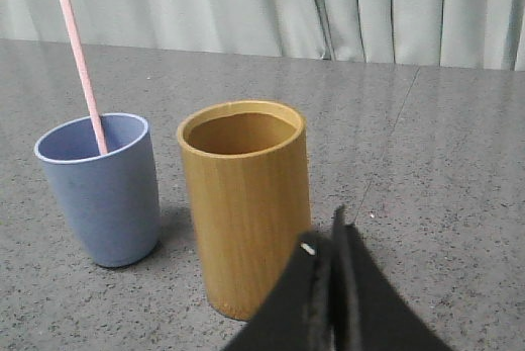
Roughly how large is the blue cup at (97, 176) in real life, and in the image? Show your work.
Physical size ≈ 11.8 cm
Opposite edges: (88, 118), (113, 266)
Apparent size = √((113 - 88)² + (266 - 118)²) = 150 px
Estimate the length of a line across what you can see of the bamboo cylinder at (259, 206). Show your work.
Physical size ≈ 7.5 cm
Opposite edges: (193, 219), (308, 197)
Apparent size = √((308 - 193)² + (219 - 197)²) = 117 px
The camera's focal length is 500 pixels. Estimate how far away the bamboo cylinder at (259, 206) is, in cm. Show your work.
Depth = focal length · physical size / apparent size = 500 · 7.5 / 117 = 32.1 cm
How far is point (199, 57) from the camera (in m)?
0.871
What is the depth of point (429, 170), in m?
0.504
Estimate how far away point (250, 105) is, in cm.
35.3
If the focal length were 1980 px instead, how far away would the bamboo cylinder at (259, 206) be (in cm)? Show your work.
Depth = focal length · physical size / apparent size = 1980 · 7.5 / 117 = 126.9 cm
